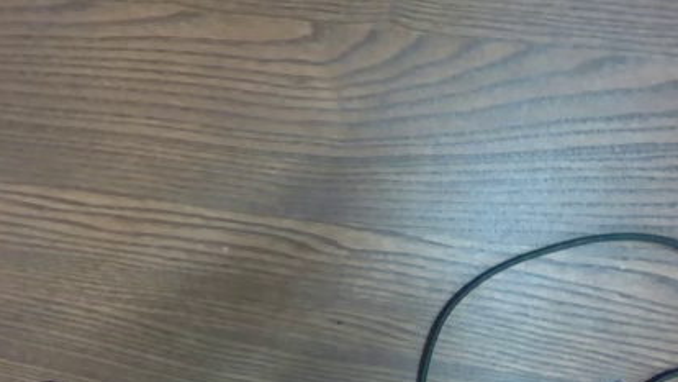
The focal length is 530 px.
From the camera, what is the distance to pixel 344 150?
326 millimetres

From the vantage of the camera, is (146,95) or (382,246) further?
(146,95)

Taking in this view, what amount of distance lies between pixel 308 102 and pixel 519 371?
0.665 feet

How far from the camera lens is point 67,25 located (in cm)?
35.3

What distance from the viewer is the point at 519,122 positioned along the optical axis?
31.8cm

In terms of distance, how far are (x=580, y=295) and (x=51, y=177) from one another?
0.333 m

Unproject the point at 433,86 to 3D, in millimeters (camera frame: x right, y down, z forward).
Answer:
(57, -63, 325)

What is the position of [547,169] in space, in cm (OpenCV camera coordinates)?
(12.2, -1.2, 31.3)

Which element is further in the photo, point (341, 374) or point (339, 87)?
point (339, 87)

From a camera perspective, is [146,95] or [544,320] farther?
[146,95]

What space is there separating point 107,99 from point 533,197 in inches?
10.66

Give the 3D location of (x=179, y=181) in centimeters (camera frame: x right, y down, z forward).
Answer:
(-9.9, -0.6, 33.3)

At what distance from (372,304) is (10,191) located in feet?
0.800

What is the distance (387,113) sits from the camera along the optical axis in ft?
1.069

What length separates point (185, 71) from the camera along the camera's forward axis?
1.120ft

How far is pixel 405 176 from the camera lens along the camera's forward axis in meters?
0.320

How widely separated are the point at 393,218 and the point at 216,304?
4.70 inches

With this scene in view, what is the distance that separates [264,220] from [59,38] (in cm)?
18.2

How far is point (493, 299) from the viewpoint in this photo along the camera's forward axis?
1.006ft

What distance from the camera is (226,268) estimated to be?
32.4 cm

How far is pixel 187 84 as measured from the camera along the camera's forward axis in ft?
1.116
